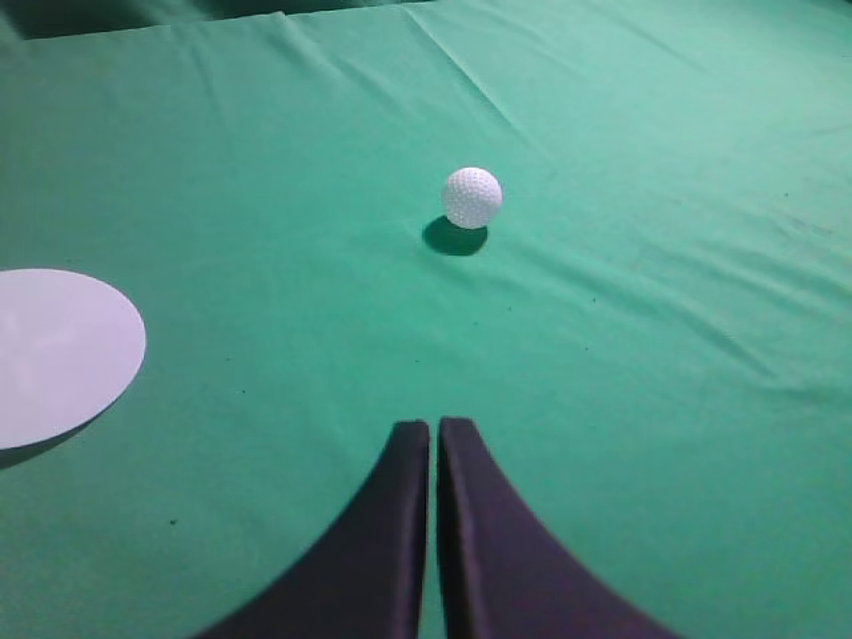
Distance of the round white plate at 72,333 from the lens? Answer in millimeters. 346 millimeters.
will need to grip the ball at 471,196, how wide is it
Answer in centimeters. 3.8 centimeters.
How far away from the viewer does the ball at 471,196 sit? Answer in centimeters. 41.2 centimeters.
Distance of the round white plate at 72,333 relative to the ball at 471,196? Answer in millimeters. 239 millimeters.
